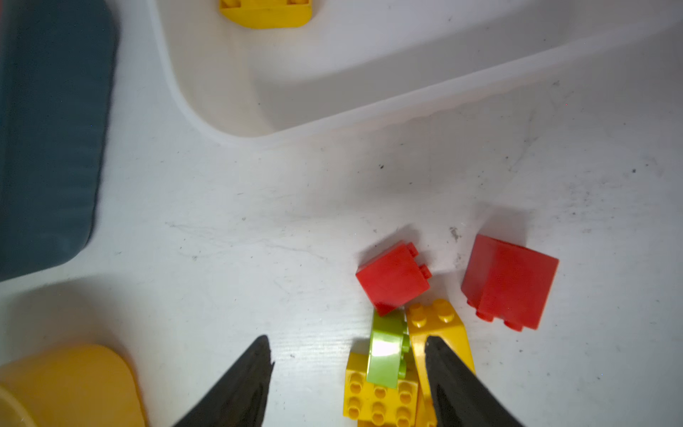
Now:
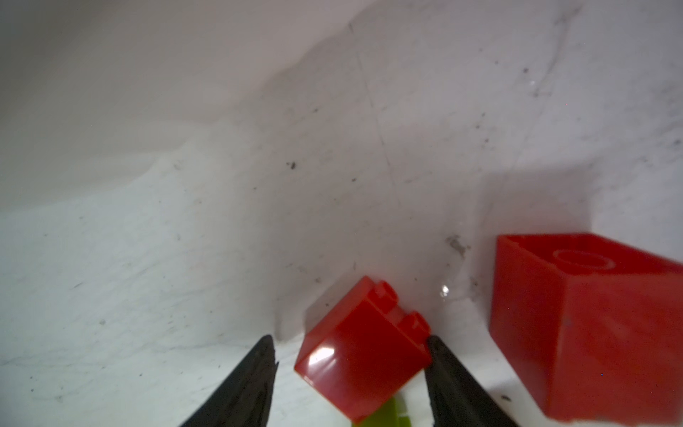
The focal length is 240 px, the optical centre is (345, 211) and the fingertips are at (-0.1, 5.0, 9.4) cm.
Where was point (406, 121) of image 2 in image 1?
[444, 163]
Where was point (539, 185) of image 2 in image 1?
[503, 214]
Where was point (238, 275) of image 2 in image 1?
[332, 215]
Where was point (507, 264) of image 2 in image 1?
[477, 247]
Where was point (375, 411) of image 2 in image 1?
[394, 307]
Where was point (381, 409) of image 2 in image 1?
[396, 309]
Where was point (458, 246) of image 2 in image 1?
[455, 234]
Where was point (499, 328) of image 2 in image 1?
[466, 282]
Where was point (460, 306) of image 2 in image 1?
[448, 268]
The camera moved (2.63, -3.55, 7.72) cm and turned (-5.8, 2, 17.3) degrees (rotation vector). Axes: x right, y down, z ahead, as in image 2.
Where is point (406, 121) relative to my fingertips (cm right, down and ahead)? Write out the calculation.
In image 1: (444, 163)
Lens distortion: small
Without the rotation = (444, 163) rotated by (5.8, -2, -17.3) degrees = (415, 111)
Disparity in y = 111 - 121 = -10 px
Pixels from centre = 111 - 211 = -100 px
Depth = (focal length * move down - pixels from centre * move ahead) / disparity = (240 * (-3.55) - (-100) * 7.72) / (-10) = (-852 - (-772)) / (-10) = -80 / (-10) = 8.0 cm
Right of the camera: about 2.0 cm
Down from the camera: about -2.8 cm
From the fingertips = (right, down, depth) - fingertips = (2.0, -2.8, 8.0) - (-0.1, 5.0, 9.4) = (2.1, -7.8, -1.4) cm
If I closed now, would that point be between the fingertips? no
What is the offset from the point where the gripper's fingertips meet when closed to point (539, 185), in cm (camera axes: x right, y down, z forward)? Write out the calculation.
In image 1: (503, 214)
Lens distortion: small
Without the rotation = (503, 214) rotated by (5.8, -2, -17.3) degrees = (484, 145)
Disparity in x = 484 - 539 = -55 px
Pixels from centre = 484 - 345 = 139 px
Depth = (focal length * move right - pixels from centre * move ahead) / disparity = (240 * 2.63 - 139 * 7.72) / (-55) = (631.2 - 1073.08) / (-55) = -441.88 / (-55) = 8.0 cm
Right of the camera = (x - centre x) * depth / focal length = (539 - 345) * 8.0 / 240 = 6.5 cm
Down from the camera = (y - centre y) * depth / focal length = (185 - 211) * 8.0 / 240 = -0.9 cm
From the fingertips = (right, down, depth) - fingertips = (6.5, -0.9, 8.0) - (-0.1, 5.0, 9.4) = (6.6, -5.9, -1.4) cm
If I closed now, would that point be between the fingertips? no
